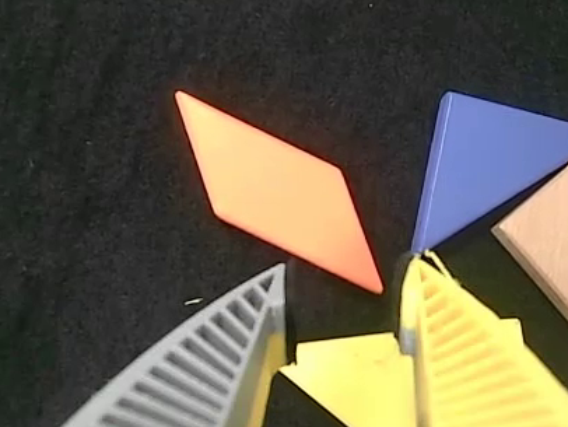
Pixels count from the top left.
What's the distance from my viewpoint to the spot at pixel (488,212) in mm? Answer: 170
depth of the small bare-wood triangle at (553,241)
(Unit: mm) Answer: 168
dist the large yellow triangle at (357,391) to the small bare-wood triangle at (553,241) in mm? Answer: 66
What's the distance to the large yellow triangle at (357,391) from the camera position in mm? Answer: 161
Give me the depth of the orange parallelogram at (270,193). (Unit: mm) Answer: 171
